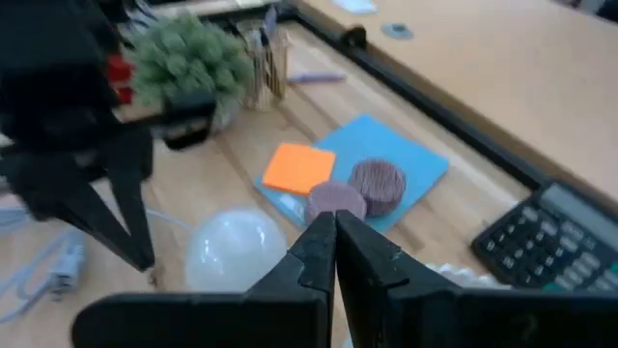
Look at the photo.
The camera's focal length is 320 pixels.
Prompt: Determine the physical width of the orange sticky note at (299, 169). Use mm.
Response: 76 mm

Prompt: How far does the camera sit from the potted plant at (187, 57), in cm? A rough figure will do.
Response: 35 cm

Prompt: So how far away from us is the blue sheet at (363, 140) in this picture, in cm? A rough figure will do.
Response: 45 cm

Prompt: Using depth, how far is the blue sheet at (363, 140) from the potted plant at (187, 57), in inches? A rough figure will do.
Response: 10 in

